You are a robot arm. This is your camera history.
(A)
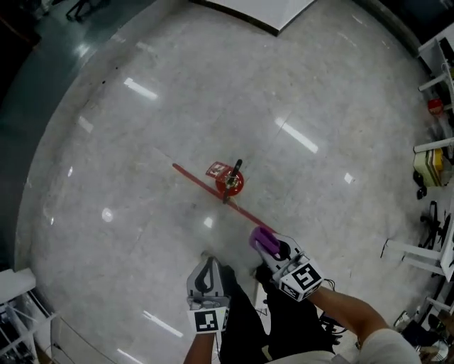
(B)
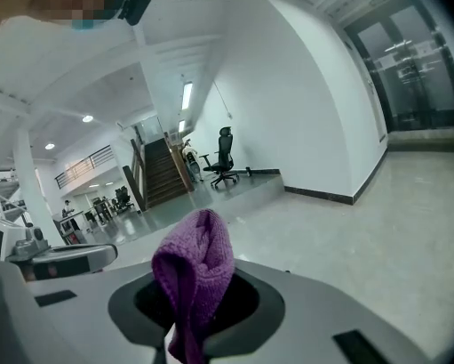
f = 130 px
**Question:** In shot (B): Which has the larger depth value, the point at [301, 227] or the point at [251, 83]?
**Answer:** That would be the point at [251, 83].

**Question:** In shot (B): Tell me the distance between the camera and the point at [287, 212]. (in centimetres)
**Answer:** 152 centimetres or so.

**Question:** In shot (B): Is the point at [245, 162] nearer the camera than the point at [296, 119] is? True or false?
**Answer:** false

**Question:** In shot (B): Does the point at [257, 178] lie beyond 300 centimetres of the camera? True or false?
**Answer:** false

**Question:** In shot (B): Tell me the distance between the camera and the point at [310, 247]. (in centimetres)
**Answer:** The point at [310, 247] sits about 92 centimetres away.

